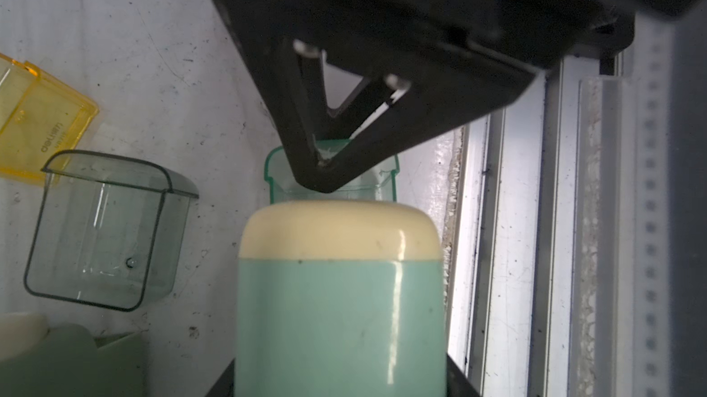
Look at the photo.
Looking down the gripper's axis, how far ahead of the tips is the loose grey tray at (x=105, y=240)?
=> 59 mm
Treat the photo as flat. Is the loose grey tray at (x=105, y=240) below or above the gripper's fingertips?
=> above
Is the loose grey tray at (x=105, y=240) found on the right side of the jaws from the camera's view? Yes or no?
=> no
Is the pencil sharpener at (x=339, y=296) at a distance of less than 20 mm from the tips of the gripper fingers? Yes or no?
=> no
